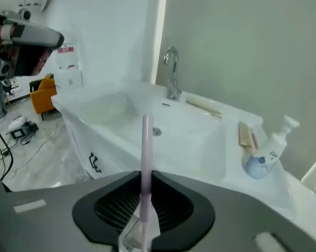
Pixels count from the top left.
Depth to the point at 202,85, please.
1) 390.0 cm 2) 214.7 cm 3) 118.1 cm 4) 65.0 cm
4
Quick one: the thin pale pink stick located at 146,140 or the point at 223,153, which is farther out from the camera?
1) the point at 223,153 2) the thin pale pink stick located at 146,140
1
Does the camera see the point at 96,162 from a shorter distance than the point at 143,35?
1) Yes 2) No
1
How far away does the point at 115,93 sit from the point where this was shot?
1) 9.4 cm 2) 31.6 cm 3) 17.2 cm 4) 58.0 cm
4
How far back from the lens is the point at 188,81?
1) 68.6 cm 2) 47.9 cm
1
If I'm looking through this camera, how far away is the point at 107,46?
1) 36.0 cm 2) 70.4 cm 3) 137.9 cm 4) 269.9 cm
2
